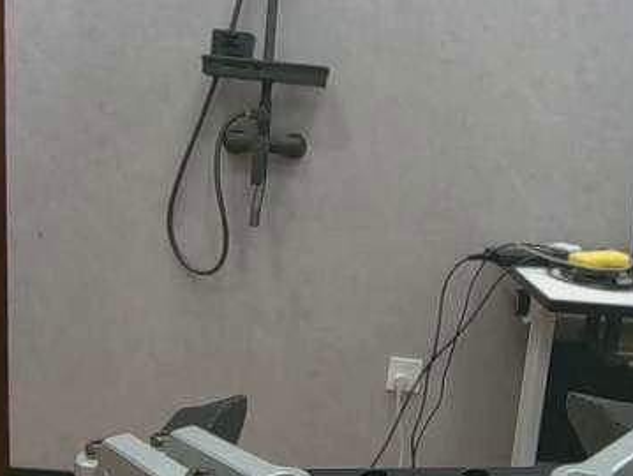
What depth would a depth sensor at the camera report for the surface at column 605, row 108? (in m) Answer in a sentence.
It's about 1.63 m away.
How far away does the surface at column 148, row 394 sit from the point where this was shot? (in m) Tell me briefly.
Depth: 1.79 m.
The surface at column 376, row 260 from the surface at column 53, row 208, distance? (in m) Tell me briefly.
About 0.78 m.
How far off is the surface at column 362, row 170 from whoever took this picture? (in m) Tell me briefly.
Around 1.68 m.
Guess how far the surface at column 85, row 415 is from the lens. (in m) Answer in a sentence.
It's 1.80 m away.
